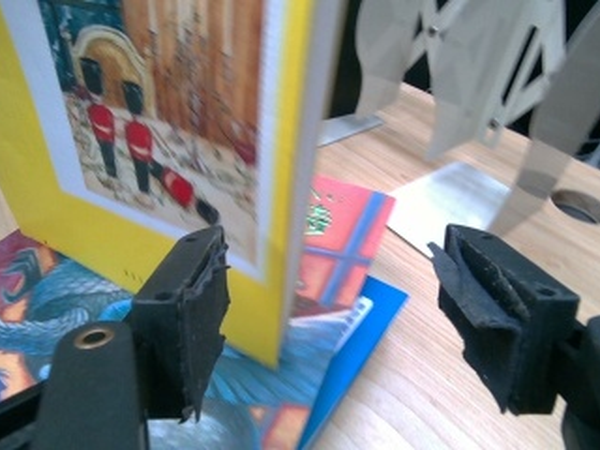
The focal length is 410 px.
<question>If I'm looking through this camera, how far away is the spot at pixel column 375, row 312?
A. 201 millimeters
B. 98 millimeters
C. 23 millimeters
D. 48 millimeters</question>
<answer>A.</answer>
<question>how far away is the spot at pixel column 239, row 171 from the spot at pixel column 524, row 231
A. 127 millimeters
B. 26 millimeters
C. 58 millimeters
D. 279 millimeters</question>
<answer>D.</answer>
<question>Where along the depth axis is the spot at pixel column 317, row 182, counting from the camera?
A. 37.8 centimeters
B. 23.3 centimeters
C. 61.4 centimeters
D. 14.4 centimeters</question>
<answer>B.</answer>
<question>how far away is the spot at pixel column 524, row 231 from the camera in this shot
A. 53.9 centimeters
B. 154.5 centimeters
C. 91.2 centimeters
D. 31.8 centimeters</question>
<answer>D.</answer>
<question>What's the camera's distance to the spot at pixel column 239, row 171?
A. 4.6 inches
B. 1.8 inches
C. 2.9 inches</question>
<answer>A.</answer>
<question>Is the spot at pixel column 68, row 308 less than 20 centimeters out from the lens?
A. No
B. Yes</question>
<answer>B.</answer>
